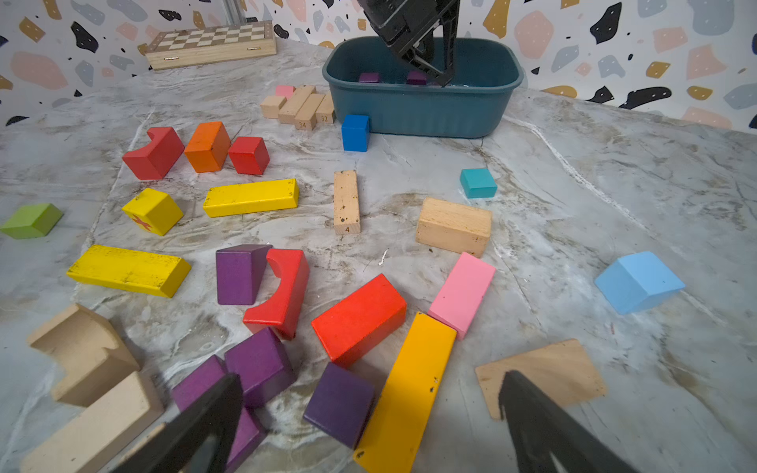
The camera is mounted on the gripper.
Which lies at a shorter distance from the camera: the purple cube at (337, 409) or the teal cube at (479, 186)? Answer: purple cube
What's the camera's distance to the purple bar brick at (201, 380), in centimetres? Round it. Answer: 17
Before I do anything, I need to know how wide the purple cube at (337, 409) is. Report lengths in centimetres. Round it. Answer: 3
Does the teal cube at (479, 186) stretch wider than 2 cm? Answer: yes
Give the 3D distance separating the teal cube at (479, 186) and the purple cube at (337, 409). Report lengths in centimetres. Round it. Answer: 22
